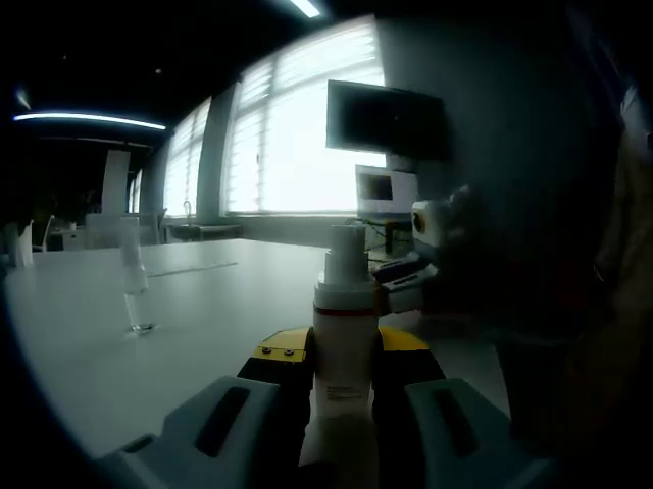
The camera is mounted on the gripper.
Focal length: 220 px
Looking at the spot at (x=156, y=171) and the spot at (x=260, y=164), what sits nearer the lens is the spot at (x=260, y=164).
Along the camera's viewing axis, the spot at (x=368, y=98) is 0.85 m out.
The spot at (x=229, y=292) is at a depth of 0.33 m.
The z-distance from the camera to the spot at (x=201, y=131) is 2.52 m.
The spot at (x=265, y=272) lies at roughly 0.49 m from the camera.
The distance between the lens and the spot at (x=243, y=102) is 2.03 m.
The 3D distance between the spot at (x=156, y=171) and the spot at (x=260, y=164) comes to 3.68 m.
